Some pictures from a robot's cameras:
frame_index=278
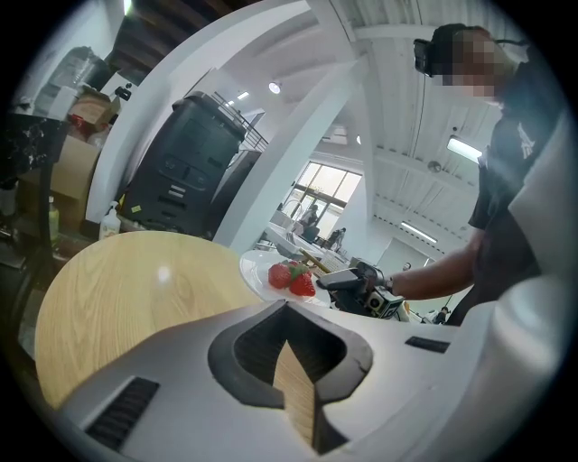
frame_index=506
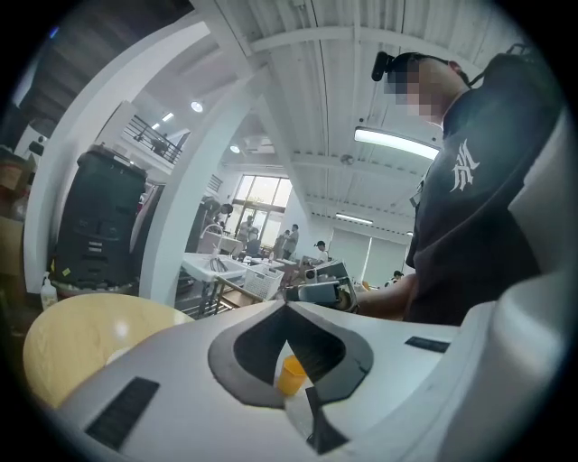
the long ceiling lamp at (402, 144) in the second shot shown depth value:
3.3 feet.
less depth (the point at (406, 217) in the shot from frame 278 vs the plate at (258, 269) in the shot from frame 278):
The plate at (258, 269) in the shot from frame 278.
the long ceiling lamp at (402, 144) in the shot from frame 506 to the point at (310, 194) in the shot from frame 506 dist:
9.2 feet.
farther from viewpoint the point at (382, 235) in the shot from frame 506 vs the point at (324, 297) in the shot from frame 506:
The point at (382, 235) in the shot from frame 506.
